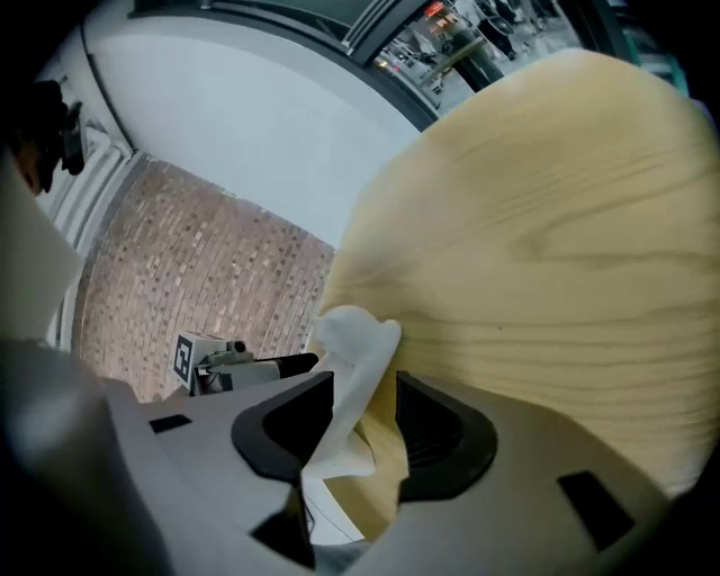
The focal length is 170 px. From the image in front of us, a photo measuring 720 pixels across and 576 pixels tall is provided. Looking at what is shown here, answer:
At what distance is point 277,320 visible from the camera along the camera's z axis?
134.0 cm

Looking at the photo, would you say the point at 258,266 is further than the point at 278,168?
Yes

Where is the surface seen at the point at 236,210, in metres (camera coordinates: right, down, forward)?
(-0.995, -0.616, 1.122)

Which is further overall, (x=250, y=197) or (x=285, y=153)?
(x=250, y=197)

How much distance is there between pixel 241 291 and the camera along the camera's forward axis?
1190 mm

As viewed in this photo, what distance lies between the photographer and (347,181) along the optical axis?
75.4 centimetres

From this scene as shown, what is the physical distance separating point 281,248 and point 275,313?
554 millimetres

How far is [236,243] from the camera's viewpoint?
1.15 m

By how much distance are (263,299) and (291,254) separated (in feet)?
1.47

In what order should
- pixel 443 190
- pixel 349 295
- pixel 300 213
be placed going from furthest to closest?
pixel 300 213
pixel 349 295
pixel 443 190

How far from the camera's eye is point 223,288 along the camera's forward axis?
1.12 meters

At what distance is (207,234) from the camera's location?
3.342 ft

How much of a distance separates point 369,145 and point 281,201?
0.80 meters

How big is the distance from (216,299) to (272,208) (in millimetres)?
837

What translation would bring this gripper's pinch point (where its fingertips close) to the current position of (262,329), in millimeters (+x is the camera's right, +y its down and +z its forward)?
(-806, 293, 1172)

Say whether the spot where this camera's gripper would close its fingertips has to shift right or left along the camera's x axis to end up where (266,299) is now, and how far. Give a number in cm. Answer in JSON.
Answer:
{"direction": "left", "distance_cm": 77.2}

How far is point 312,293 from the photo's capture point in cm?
149.7

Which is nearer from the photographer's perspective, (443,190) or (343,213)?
(443,190)

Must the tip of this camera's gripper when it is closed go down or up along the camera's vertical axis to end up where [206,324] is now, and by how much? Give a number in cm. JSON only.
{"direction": "down", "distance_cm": 23.7}

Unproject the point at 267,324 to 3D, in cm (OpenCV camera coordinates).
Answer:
(-77.8, 30.9, 129.7)

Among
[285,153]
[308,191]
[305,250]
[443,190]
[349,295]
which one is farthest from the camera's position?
[305,250]

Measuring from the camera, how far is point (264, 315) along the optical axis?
128.9 centimetres

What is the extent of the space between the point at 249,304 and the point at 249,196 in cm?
85.0

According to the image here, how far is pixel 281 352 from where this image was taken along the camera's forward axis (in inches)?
53.12

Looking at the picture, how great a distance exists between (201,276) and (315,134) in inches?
49.53

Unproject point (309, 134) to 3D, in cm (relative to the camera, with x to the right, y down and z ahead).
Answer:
(-20.8, -62.7, 54.1)

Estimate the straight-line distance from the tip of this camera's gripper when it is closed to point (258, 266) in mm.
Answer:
1431
